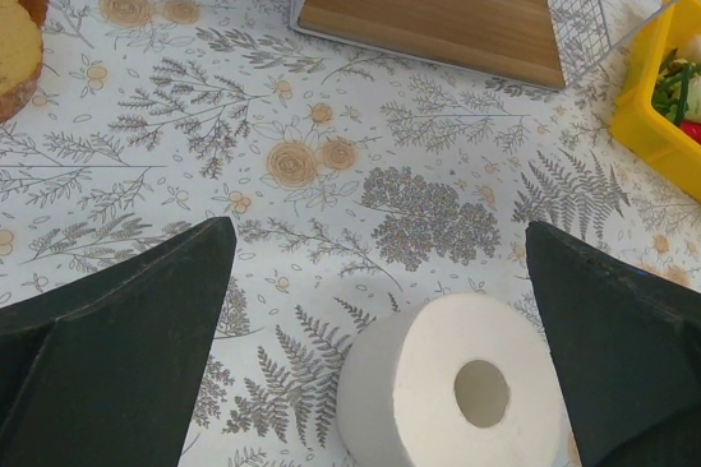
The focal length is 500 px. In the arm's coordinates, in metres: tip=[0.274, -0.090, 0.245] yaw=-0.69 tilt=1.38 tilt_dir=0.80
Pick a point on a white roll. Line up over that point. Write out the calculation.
White roll: pixel (448, 383)
Going straight down, the gripper lands at: (248, 342)
Error right in the picture ~ 0.092 m
Error up in the picture ~ -0.029 m
Picture right, in the arm's axes = (cos(yaw), sin(yaw)) = (cos(-0.69), sin(-0.69)) = (0.771, -0.637)
Picture up, in the arm's axes = (-sin(yaw), cos(yaw)) = (0.637, 0.771)
Move = error right * picture right + error up * picture up = 0.092 * (0.771, -0.637) + (-0.029) * (0.637, 0.771) = (0.052, -0.081) m
New position = tip + move = (0.274, -0.090) + (0.052, -0.081) = (0.326, -0.171) m
Distance to move = sqrt(0.052**2 + (-0.081)**2) = 0.096 m
Lined up before the move (within 0.02 m)? 0.096 >= 0.02, so no
